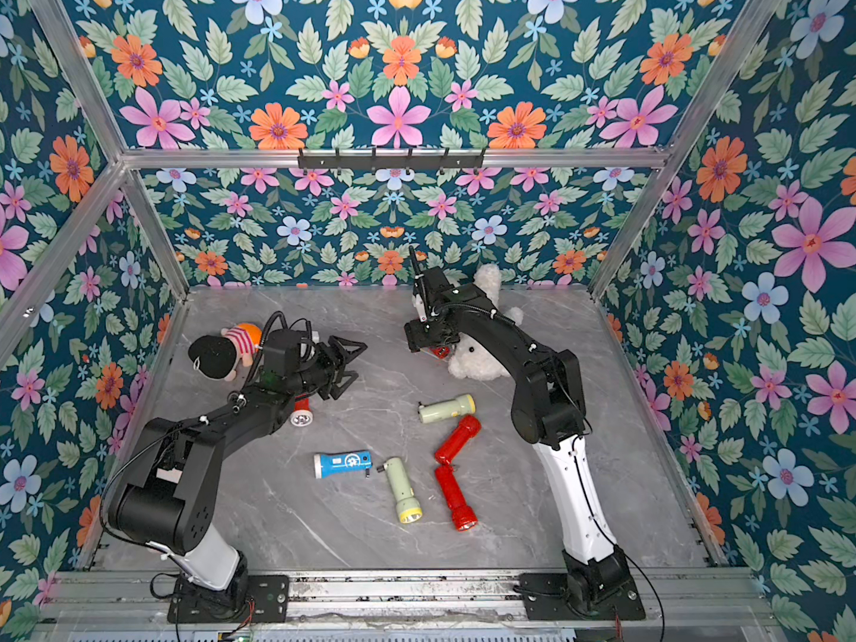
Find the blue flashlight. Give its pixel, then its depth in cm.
(323, 464), 86.6 cm
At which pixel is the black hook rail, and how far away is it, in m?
(338, 163), 0.938 m
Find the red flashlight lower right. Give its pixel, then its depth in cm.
(464, 517), 81.0 cm
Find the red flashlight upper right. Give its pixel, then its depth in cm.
(469, 426), 92.6 cm
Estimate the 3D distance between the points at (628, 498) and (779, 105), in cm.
73.5
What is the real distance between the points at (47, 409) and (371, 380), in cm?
63.9
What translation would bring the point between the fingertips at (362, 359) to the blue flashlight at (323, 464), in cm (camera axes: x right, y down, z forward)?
-7.9, 20.8, -2.3
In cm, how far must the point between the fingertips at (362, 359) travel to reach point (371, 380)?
16.5
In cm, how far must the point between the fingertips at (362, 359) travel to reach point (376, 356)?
19.6
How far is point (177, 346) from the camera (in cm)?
111.9
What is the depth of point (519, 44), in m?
0.784
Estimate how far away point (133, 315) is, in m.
1.040
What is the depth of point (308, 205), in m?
1.058
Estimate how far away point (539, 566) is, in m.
0.795
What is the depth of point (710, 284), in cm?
86.8
